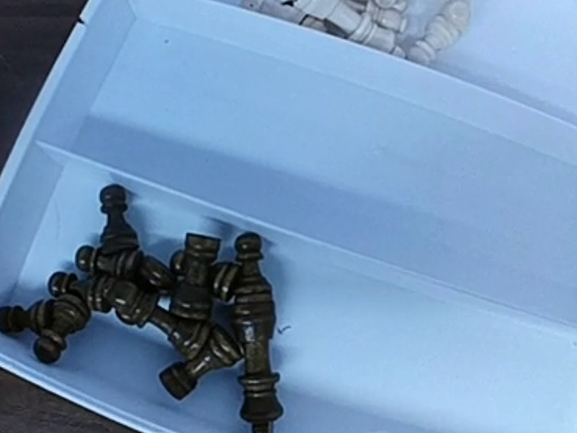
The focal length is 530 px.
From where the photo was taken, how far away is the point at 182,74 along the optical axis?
0.752 feet

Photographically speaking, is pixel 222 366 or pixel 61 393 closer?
pixel 61 393

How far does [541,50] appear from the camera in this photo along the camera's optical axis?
0.794ft

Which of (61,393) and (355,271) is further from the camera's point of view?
(355,271)

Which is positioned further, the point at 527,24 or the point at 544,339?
the point at 527,24

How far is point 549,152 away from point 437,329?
98 millimetres

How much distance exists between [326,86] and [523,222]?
10.8cm

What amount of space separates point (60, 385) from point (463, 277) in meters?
0.164

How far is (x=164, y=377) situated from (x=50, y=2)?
0.194 m

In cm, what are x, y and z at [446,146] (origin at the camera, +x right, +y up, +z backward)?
(7.0, 3.1, -22.8)

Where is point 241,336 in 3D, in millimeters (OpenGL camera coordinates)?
(-17, -45, -197)

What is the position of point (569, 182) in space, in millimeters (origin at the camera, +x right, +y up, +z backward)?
(134, 14, -228)

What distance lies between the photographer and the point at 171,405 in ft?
0.649

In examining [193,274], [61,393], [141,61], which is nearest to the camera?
[61,393]

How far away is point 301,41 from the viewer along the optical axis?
0.212 meters

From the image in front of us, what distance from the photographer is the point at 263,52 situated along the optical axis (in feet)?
0.754

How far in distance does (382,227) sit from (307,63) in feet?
0.258

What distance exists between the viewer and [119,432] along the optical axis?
0.201 m

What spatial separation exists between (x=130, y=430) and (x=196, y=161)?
117 mm

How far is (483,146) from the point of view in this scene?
228mm

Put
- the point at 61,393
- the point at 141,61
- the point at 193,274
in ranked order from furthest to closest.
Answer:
1. the point at 141,61
2. the point at 193,274
3. the point at 61,393

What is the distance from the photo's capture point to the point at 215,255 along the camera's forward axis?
0.642 ft

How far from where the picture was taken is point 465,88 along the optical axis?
8.08 inches
